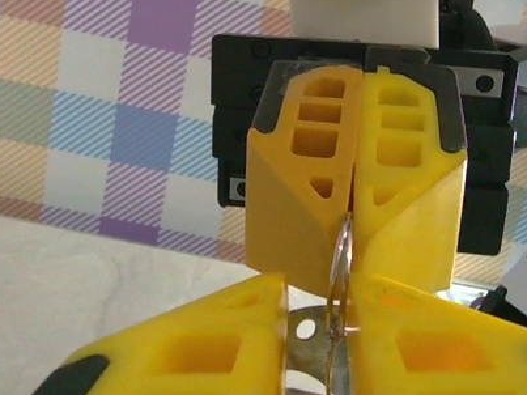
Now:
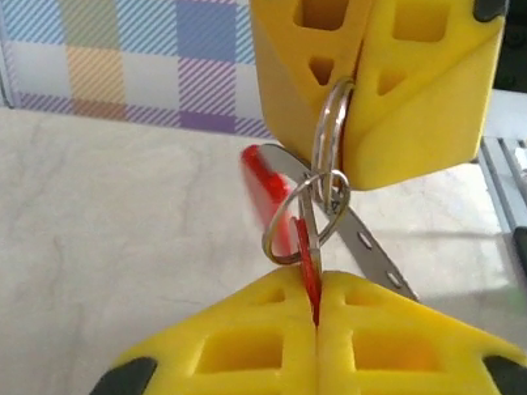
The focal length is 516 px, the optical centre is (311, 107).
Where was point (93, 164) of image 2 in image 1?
out of view
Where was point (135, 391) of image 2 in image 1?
on the gripper
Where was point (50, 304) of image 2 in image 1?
out of view
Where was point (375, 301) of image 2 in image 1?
on the gripper
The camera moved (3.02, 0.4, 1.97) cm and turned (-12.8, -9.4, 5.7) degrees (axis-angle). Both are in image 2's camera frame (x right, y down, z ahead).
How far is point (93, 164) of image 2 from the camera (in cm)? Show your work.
Same point in image 1: out of view, so can't triangulate
Depth by eye: about 62.9 cm
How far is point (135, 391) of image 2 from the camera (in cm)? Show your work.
Same point in image 1: it moves with the camera, so can't triangulate
Depth by eye: about 5.7 cm
